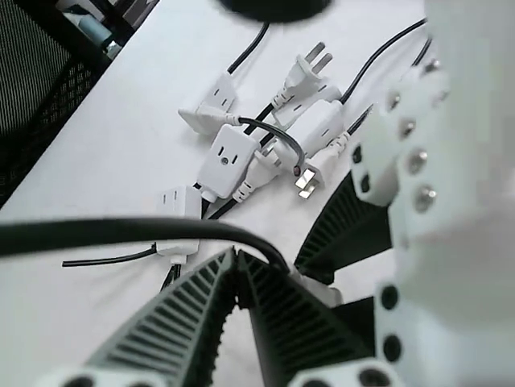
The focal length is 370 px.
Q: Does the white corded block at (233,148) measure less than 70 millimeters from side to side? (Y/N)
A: Y
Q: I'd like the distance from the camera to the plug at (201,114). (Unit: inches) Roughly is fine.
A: 10 inches
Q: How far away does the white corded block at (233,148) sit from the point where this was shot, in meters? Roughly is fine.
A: 0.24 meters
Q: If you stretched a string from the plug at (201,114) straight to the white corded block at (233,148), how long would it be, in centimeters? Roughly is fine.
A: 4 centimeters
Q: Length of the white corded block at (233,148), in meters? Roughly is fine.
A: 0.05 meters
